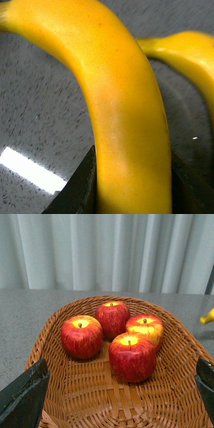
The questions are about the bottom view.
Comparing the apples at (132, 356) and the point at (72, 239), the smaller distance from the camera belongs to the apples at (132, 356).
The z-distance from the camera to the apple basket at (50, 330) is 29.4 cm.
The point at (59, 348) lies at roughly 29.8 cm from the camera.
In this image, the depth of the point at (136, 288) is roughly 67.0 cm.
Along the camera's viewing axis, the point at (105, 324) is 32.7 cm out.
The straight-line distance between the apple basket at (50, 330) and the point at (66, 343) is 4.2 cm.
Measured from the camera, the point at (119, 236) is 56.0 cm away.
